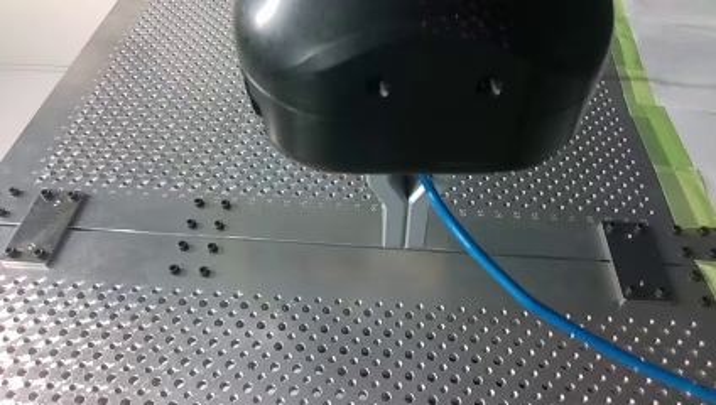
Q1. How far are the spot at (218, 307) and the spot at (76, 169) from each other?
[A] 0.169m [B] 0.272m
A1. [B]

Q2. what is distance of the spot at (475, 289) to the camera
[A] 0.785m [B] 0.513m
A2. [B]

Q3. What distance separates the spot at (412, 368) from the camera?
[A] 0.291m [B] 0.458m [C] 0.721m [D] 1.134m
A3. [B]

